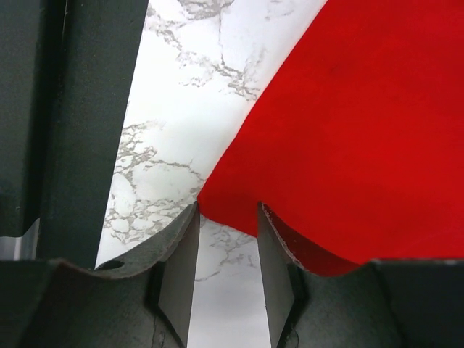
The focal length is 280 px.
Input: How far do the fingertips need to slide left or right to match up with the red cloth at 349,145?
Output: I'd say 6.4 cm to the right.
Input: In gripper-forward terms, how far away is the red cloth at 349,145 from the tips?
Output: 2.6 cm from the fingertips.
